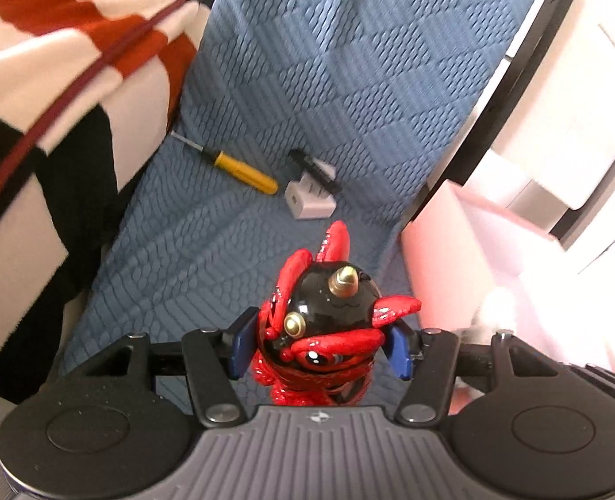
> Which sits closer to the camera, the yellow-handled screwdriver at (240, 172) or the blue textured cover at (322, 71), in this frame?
It looks like the blue textured cover is nearer.
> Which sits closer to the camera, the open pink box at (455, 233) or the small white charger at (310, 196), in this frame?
It looks like the open pink box is nearer.
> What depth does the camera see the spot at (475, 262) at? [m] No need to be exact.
Maybe 0.34 metres.
